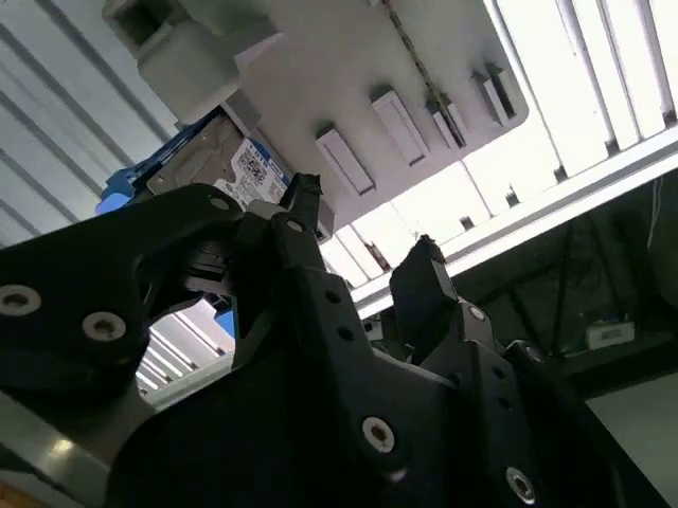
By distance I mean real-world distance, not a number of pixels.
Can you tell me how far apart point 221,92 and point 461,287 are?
1316 millimetres

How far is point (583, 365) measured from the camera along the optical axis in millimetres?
1579

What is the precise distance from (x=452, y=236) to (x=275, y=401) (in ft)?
1.023

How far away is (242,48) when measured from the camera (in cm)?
18.4

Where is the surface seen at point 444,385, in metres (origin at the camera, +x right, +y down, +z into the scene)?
(0.023, 0.028, 0.089)

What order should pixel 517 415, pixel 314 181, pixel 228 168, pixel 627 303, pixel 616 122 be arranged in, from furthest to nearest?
pixel 627 303 > pixel 616 122 > pixel 228 168 > pixel 314 181 > pixel 517 415

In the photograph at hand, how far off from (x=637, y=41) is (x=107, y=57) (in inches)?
14.10

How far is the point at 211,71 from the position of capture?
6.15 inches

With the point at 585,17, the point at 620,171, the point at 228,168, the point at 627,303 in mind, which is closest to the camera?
the point at 228,168

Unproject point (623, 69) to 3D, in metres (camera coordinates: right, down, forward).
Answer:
(0.196, -0.125, 0.285)

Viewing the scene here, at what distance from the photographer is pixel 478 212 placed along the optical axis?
346 millimetres

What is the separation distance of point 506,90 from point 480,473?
256 millimetres

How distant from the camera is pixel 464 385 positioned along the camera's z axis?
0.290 ft

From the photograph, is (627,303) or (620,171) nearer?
(620,171)

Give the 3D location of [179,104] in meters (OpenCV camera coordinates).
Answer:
(-0.061, -0.057, 0.162)

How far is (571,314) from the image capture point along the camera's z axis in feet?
4.759

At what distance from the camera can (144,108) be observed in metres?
0.307

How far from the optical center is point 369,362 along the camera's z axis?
0.076 m

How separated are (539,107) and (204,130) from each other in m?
0.232

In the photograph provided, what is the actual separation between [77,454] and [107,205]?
0.131 m

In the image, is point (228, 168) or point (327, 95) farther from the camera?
point (327, 95)

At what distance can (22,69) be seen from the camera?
29.4 cm
